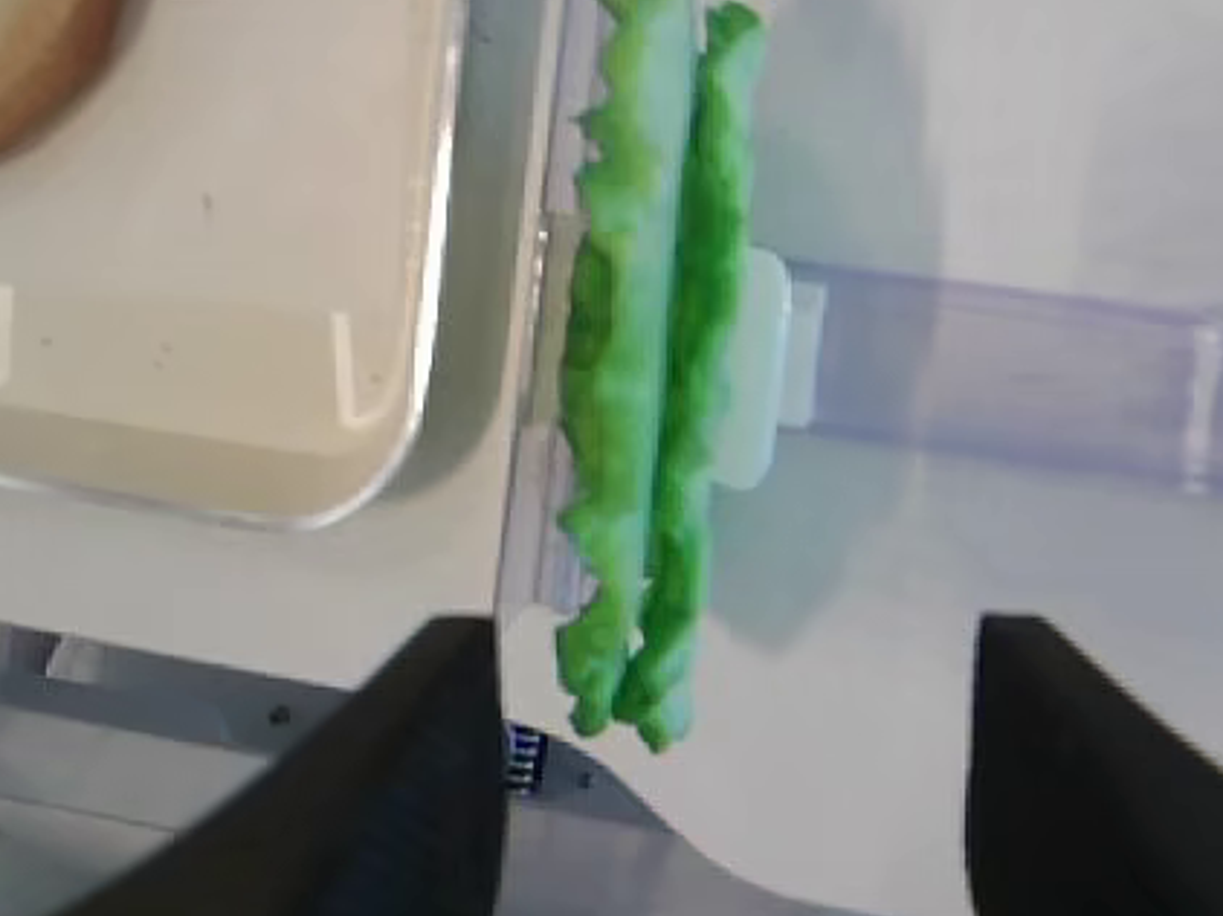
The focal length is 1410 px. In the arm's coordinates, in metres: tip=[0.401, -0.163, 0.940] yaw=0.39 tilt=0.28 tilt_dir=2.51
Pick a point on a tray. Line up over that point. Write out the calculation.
Tray: pixel (166, 305)
Where the gripper would land: (850, 438)
Error right in the picture ~ -0.143 m
Error up in the picture ~ 0.024 m
Picture right, in the arm's axes = (cos(yaw), sin(yaw)) = (cos(0.39), sin(0.39)) = (0.925, 0.380)
Picture up, in the arm's axes = (-sin(yaw), cos(yaw)) = (-0.380, 0.925)
Move = error right * picture right + error up * picture up = -0.143 * (0.925, 0.380) + 0.024 * (-0.380, 0.925) = (-0.141, -0.032) m
Target = tip + move = (0.401, -0.163) + (-0.141, -0.032) = (0.260, -0.195) m
Distance to move = sqrt((-0.141)**2 + (-0.032)**2) = 0.145 m
Lined up before the move (within 0.02 m)? 0.145 >= 0.02, so no
